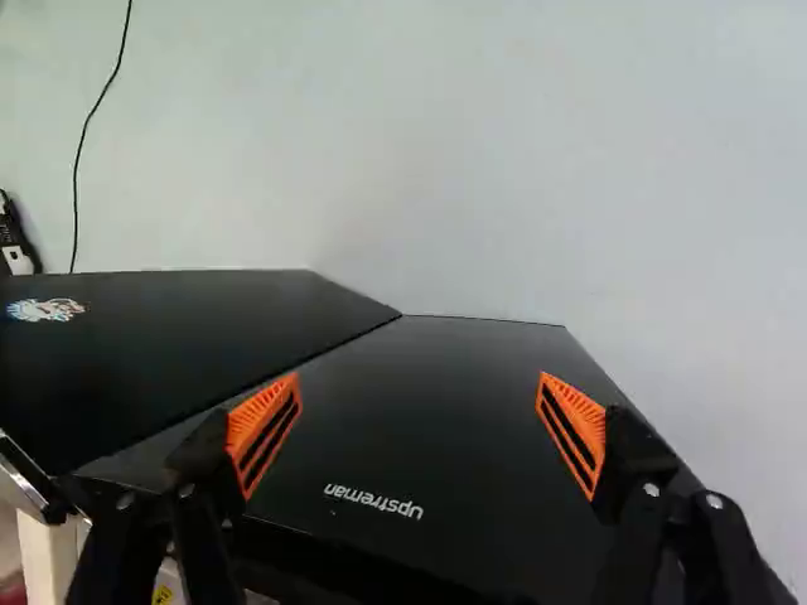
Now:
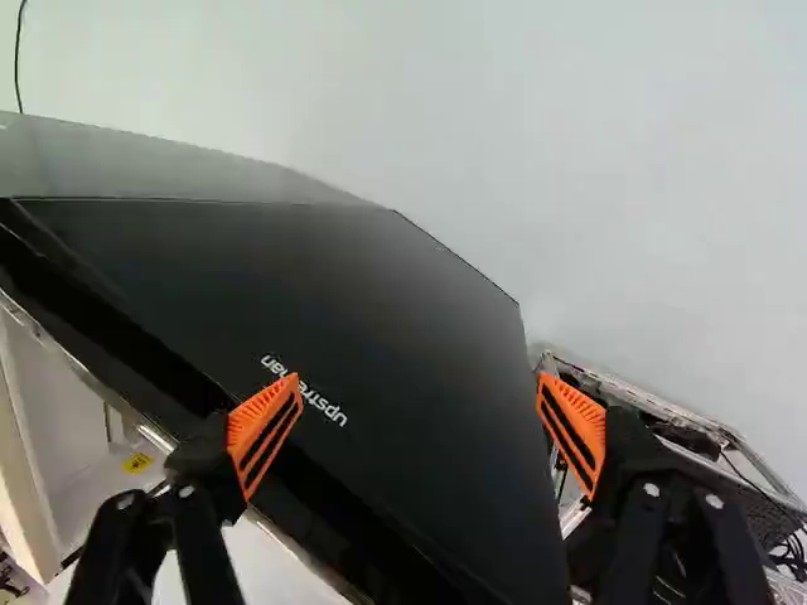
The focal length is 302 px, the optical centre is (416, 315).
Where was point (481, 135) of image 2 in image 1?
[489, 256]
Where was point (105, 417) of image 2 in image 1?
hidden
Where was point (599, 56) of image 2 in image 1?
[594, 197]
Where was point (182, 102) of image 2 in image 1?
[225, 211]
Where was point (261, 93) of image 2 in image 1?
[296, 210]
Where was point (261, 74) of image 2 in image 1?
[297, 195]
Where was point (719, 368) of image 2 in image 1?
[732, 484]
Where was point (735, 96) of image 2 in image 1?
[724, 233]
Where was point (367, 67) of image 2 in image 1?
[390, 196]
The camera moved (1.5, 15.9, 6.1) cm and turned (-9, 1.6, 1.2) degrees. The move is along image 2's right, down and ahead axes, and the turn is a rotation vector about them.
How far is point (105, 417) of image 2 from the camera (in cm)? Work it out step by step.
Same point in image 1: hidden, so can't triangulate
Estimated depth ≈ 41.1 cm
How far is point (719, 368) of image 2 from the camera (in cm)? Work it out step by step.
Same point in image 1: (732, 484)
Lens distortion: too large to triangulate
Estimated depth ≈ 77.3 cm
